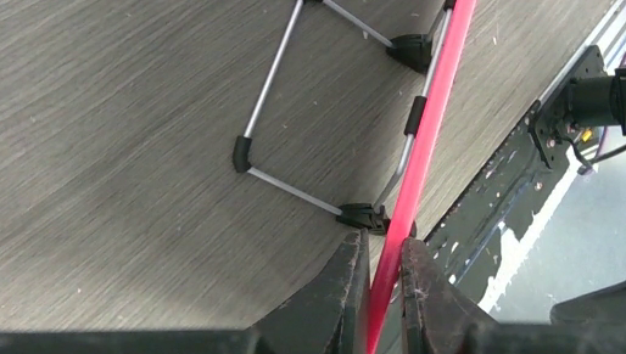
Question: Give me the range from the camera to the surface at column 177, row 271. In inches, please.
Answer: The distance from the camera to the surface at column 177, row 271 is 14.4 inches.

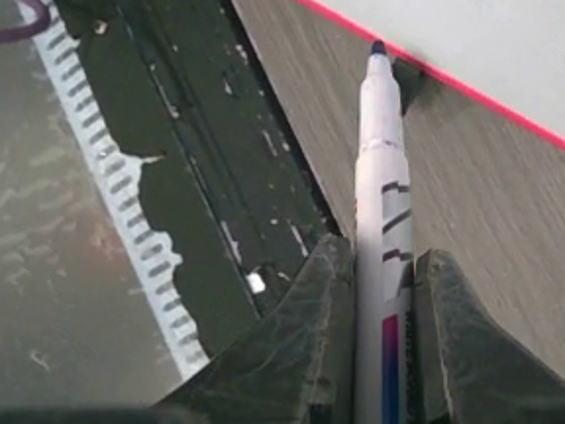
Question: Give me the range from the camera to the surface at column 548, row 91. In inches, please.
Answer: The distance from the camera to the surface at column 548, row 91 is 13.6 inches.

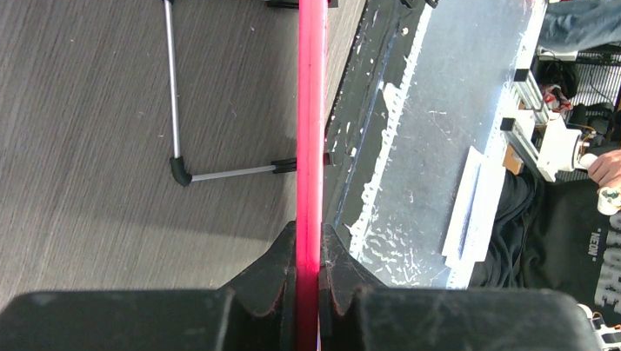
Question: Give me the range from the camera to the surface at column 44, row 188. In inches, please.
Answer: The distance from the camera to the surface at column 44, row 188 is 9.8 inches.

